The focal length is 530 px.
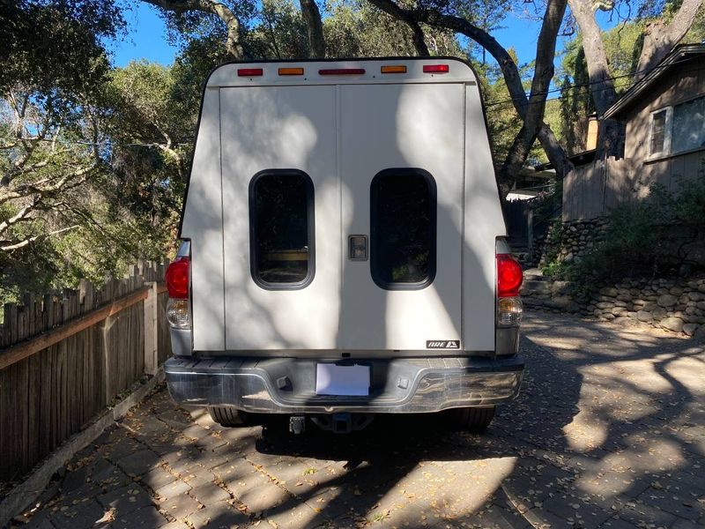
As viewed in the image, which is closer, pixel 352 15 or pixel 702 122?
pixel 702 122

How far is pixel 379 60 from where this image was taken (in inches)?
122

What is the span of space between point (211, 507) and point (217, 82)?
2.48 meters

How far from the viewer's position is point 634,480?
3346 millimetres

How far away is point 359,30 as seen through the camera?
1806 cm

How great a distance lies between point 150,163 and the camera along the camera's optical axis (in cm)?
1859

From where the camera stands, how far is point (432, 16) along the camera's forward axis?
47.9 feet

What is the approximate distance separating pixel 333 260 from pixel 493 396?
4.00ft

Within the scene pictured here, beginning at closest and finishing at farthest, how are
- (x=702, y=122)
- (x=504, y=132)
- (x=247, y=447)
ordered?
(x=247, y=447), (x=702, y=122), (x=504, y=132)

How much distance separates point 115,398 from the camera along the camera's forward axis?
448 cm

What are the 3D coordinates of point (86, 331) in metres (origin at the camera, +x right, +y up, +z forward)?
(-2.01, -0.51, 3.98)

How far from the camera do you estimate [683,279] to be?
9094mm

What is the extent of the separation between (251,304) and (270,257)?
0.98ft

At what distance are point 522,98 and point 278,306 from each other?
1362 centimetres

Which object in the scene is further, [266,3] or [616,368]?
[266,3]

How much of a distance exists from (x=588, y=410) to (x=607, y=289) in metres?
6.32

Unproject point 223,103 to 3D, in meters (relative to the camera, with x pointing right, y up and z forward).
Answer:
(-0.77, 0.96, 3.12)

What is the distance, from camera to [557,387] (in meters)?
5.39

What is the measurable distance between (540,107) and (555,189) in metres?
7.02

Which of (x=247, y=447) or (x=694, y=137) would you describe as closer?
(x=247, y=447)

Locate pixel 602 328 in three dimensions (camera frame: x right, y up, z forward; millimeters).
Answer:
(4437, -1135, 9328)

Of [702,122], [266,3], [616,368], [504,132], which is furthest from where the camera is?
[504,132]

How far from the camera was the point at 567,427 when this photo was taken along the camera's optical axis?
4266 millimetres
